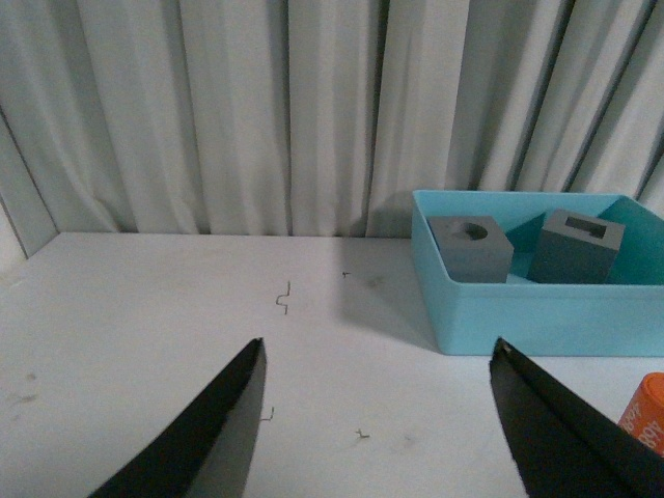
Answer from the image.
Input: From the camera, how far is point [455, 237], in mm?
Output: I'd estimate 539 mm.
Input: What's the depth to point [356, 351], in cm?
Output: That's 46.3 cm.
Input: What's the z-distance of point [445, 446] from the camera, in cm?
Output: That's 36.6 cm.
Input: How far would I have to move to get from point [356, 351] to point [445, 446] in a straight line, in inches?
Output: Roughly 5.4 in in a straight line.
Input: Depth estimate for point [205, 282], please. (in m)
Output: 0.567 m, roughly.
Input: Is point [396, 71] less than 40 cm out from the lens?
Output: no
